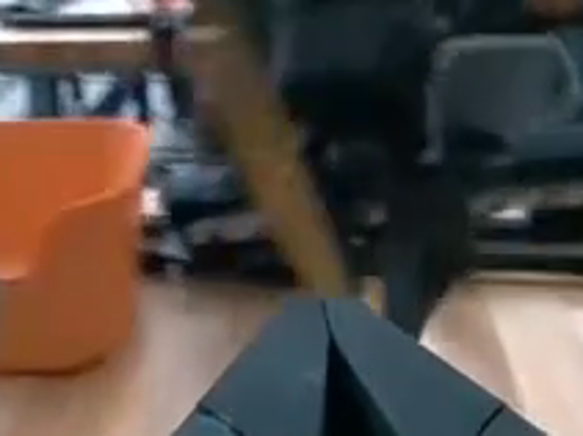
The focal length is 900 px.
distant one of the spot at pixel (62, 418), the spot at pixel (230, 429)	the spot at pixel (62, 418)
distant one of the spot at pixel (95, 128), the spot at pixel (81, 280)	the spot at pixel (95, 128)
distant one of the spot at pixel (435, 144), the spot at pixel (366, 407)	the spot at pixel (435, 144)
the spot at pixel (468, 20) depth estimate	34.1 cm
